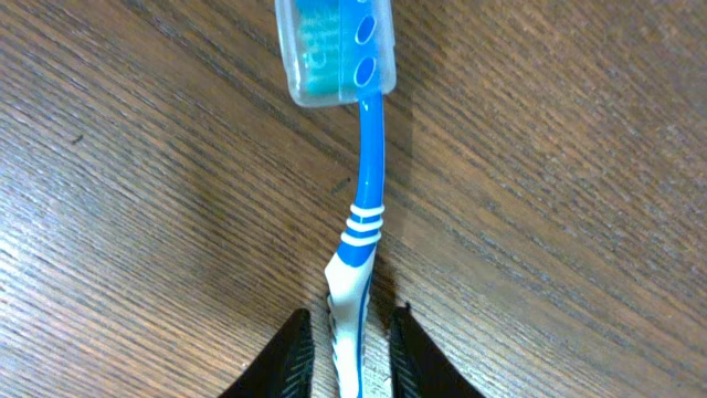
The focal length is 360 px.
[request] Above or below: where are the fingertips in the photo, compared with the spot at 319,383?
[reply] The fingertips appear above the spot at 319,383 in the photo.
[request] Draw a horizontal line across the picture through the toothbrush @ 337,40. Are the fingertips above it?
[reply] No.
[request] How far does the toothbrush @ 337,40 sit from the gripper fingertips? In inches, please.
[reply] The fingertips are 3 inches from the toothbrush @ 337,40.
